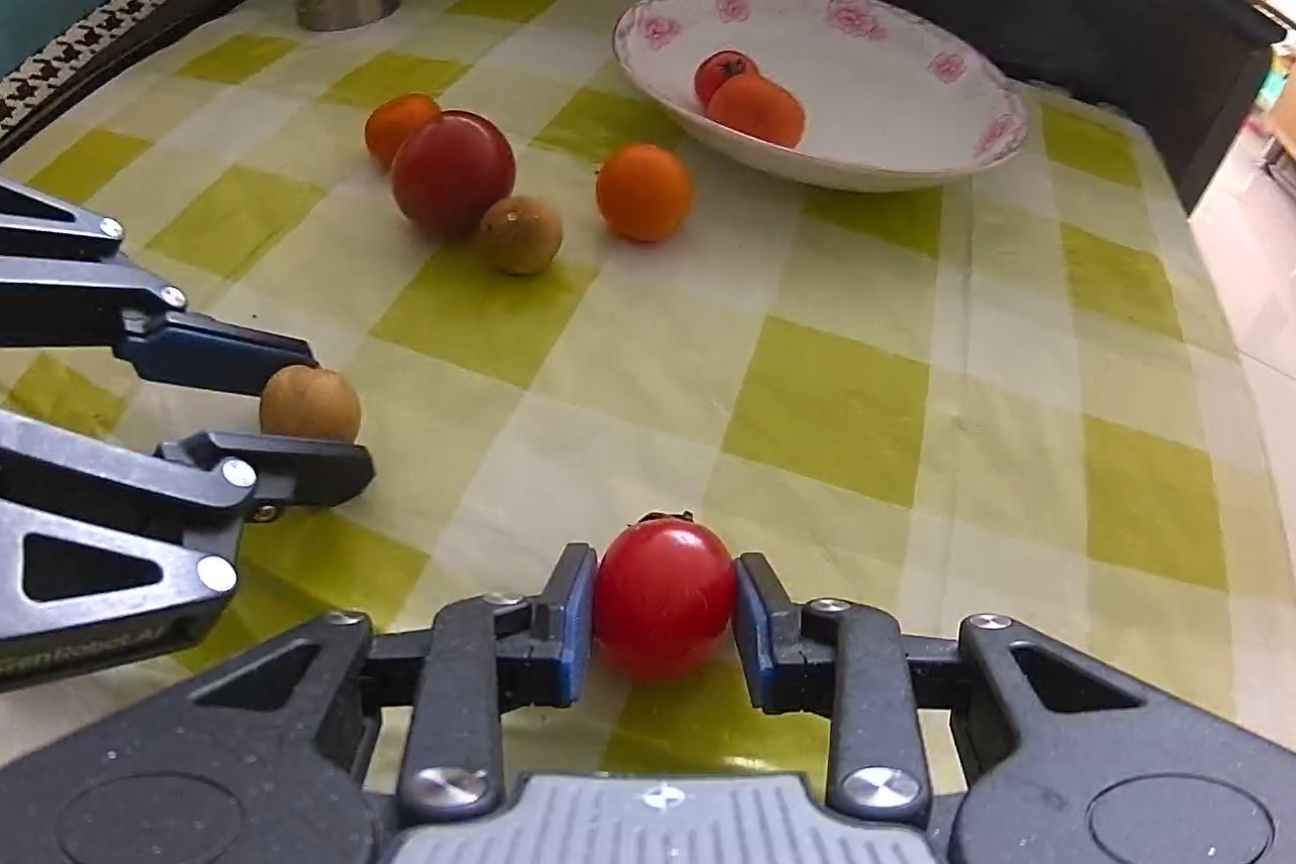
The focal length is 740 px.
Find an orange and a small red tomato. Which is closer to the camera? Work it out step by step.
Orange: pixel (642, 188), depth ≈ 23.5 cm
Small red tomato: pixel (663, 582), depth ≈ 12.8 cm
Depths: 12.8 < 23.5
Answer: small red tomato
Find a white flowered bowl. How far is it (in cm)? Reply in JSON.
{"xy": [905, 103], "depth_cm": 31.8}
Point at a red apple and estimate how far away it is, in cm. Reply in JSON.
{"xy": [454, 166], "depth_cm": 21.7}
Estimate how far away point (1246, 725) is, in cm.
14.3
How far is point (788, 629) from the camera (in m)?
0.104
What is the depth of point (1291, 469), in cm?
64.4
